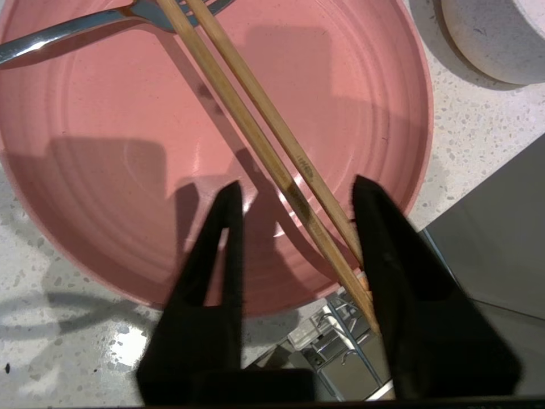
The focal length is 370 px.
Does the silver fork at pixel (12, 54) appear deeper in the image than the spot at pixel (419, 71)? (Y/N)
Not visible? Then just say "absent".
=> N
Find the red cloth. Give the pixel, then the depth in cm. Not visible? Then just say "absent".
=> absent
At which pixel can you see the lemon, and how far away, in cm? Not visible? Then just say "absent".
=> absent
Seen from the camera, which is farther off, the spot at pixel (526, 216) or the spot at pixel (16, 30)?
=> the spot at pixel (526, 216)
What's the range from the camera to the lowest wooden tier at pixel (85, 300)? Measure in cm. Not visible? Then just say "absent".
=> absent
